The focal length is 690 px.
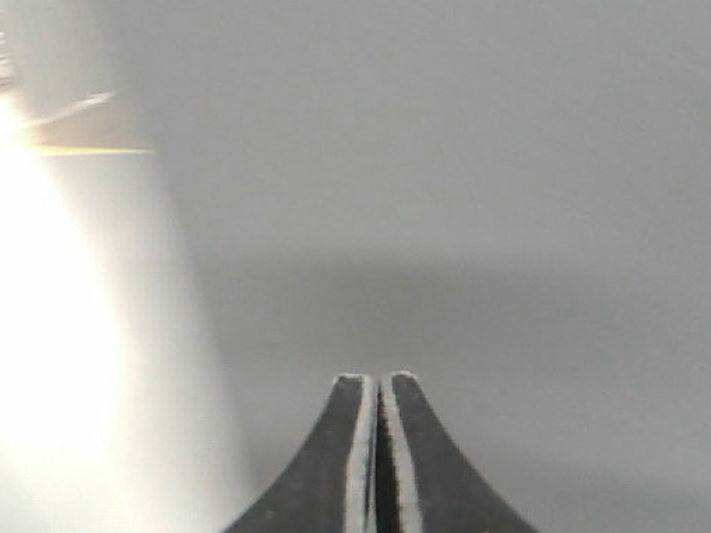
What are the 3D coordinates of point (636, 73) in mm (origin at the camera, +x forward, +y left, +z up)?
(178, -73, 51)

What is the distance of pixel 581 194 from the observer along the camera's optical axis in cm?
19.4

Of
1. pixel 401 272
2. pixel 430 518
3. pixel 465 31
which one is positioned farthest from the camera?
pixel 401 272

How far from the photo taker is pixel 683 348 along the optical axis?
0.205 metres

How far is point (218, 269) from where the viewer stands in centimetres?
24.0

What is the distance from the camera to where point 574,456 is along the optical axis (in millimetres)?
231

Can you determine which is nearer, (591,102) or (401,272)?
(591,102)

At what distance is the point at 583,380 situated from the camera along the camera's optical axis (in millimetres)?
218

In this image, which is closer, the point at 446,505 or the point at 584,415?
the point at 446,505

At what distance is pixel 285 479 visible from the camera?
0.275 feet

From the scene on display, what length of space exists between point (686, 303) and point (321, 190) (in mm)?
114

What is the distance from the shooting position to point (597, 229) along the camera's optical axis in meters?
0.197

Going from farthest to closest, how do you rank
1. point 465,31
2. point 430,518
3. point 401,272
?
point 401,272, point 465,31, point 430,518

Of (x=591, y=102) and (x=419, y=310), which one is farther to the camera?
(x=419, y=310)

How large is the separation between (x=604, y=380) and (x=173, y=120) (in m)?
0.157

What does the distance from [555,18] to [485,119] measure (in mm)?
31

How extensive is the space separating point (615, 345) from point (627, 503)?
0.202 ft

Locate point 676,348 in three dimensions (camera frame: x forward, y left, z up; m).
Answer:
(0.205, -0.096, -0.024)

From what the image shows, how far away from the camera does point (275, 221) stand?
0.228 metres

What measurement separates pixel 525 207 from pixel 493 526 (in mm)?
139

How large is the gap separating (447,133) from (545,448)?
11.3 centimetres

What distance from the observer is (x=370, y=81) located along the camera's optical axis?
0.655 feet

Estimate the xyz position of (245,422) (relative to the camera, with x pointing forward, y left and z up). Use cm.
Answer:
(27.2, 4.3, -6.1)
